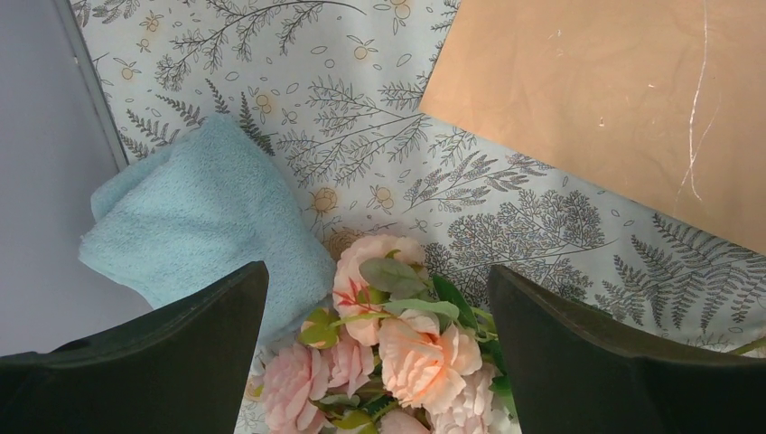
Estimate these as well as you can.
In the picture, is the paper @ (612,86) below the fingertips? no
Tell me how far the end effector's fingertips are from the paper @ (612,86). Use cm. 20.4 centimetres
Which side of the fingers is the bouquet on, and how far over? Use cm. 0.7 centimetres right
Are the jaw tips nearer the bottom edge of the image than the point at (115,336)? no
